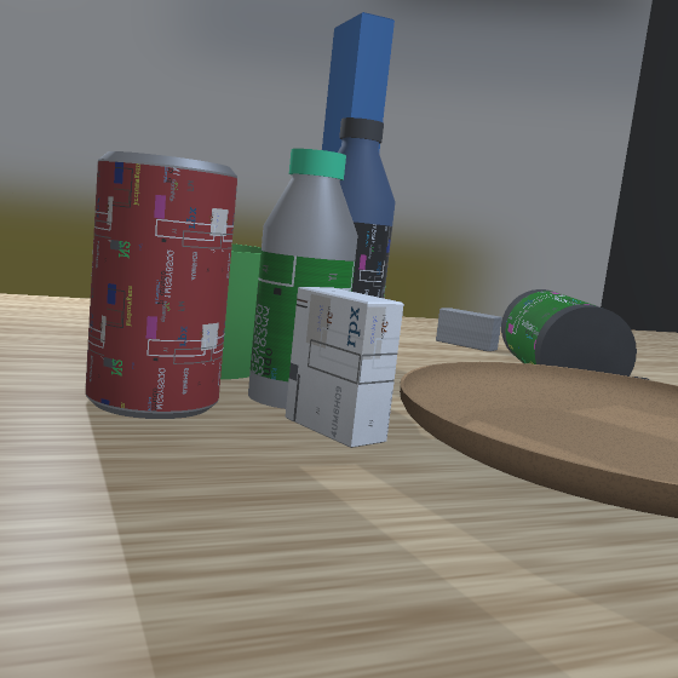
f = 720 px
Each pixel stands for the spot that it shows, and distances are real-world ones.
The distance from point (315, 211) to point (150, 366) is 5 inches.
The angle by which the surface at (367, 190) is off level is 65°.
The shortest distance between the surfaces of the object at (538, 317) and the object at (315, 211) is 6 inches.
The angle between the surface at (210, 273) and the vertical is 0°.
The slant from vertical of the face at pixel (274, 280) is 0°.
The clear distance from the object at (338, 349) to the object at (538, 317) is 7 inches.
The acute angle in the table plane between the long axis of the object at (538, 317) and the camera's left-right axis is 89°.
